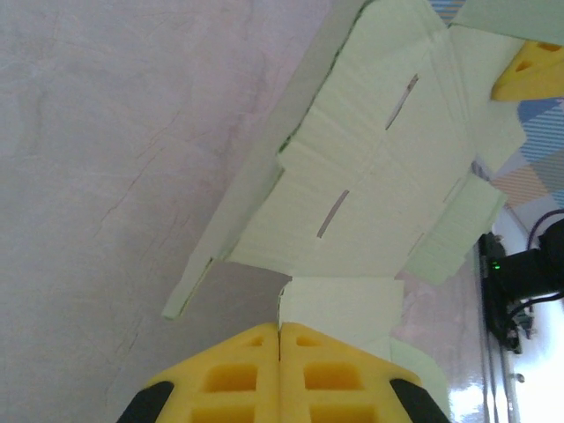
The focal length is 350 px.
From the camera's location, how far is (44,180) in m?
0.164

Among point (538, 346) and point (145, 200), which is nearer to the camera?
point (145, 200)

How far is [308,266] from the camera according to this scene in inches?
5.63

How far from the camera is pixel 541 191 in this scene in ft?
2.331

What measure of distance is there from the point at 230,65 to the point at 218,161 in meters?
0.105

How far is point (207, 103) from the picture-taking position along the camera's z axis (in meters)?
0.260

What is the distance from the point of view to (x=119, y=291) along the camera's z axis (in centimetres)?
16.7

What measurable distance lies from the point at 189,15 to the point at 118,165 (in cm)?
17.1

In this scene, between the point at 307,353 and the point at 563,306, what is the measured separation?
34.87 inches

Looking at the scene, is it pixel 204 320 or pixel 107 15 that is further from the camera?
pixel 107 15

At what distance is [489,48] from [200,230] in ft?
0.562

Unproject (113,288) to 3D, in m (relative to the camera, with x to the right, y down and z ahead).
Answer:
(-0.079, 0.036, 0.165)

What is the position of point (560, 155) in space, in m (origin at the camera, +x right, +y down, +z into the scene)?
(0.544, -0.110, 0.658)

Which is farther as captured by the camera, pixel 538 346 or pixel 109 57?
pixel 538 346

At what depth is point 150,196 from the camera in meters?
0.198

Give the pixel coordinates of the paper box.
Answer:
(370, 176)

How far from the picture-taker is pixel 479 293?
453 mm

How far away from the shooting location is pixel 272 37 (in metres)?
0.366
